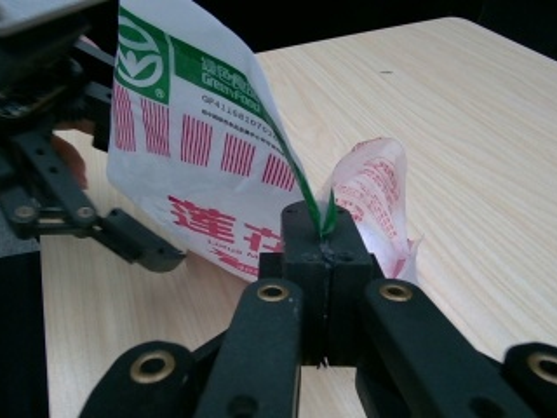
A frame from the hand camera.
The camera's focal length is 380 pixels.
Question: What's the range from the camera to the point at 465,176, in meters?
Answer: 0.320 m

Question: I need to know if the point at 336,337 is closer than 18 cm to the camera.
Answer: Yes

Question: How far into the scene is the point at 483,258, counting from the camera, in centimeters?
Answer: 26.0 cm

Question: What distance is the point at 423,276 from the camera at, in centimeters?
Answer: 25.0 cm

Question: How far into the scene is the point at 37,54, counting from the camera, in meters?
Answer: 0.147 m

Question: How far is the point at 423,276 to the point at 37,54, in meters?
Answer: 0.241 m

